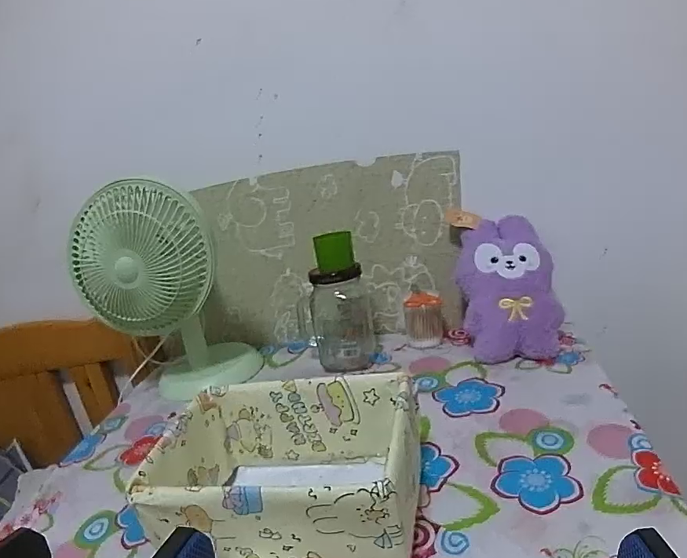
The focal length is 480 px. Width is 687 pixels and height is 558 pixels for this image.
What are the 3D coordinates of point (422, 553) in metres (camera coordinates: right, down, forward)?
(0.055, 0.201, 0.312)

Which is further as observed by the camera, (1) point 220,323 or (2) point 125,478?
(1) point 220,323

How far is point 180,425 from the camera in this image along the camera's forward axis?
0.38 m

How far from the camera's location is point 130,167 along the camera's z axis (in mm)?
797

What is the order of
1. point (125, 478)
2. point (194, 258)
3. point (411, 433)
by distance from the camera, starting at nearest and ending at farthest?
point (411, 433) → point (125, 478) → point (194, 258)

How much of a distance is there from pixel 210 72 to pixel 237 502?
0.69m

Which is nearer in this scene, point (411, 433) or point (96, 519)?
point (411, 433)

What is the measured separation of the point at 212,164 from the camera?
2.541ft

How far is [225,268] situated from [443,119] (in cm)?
42.5

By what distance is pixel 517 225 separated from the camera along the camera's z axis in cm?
68.3

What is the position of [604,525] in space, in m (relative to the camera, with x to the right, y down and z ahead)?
(0.199, 0.182, 0.295)

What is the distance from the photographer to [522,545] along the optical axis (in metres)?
0.30

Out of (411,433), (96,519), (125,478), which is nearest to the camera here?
(411,433)

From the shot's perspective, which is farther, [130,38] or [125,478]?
[130,38]

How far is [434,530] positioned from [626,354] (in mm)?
577

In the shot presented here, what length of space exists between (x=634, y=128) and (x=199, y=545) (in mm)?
793

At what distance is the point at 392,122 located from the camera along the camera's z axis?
714 millimetres

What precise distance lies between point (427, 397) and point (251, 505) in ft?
1.05

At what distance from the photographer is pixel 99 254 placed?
22.89 inches

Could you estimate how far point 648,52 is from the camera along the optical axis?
607 millimetres

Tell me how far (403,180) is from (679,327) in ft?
1.75

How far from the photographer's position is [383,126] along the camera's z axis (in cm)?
71.8

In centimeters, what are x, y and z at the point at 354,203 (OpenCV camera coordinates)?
(1.5, -11.9, 75.4)
